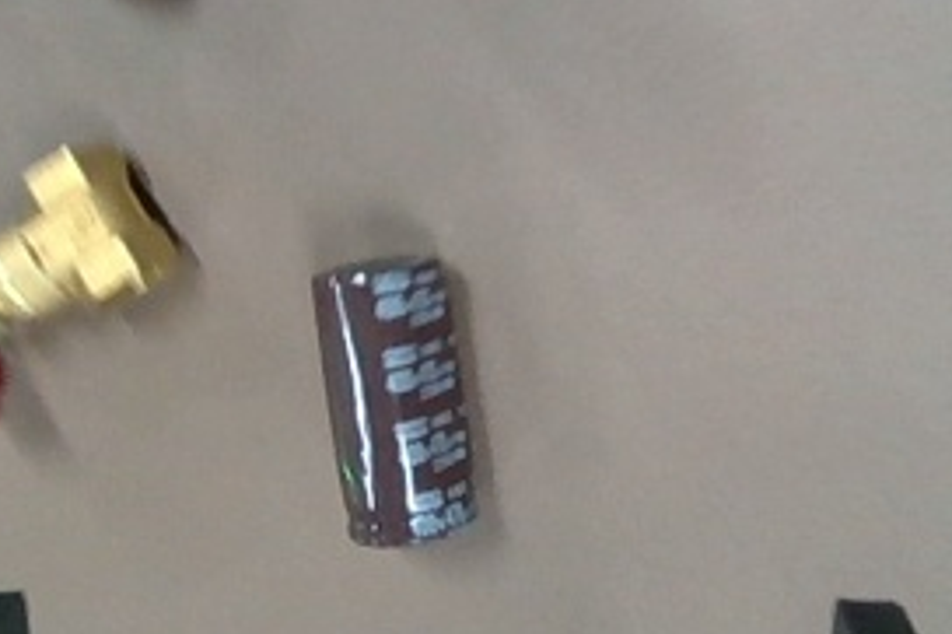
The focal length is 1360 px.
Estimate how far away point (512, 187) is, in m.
0.32
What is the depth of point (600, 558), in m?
0.32
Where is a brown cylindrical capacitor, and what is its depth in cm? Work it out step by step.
Pixel: (404, 401)
Endpoints: (382, 261), (421, 546)
Apparent span = sqrt((421 - 382)^2 + (546 - 261)^2) = 288 px
Real span: about 6.3 cm
Distance from the camera = focal length * real span / apparent span = 1360 * 6.3 / 288 = 29.8 cm
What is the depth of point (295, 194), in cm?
33.0
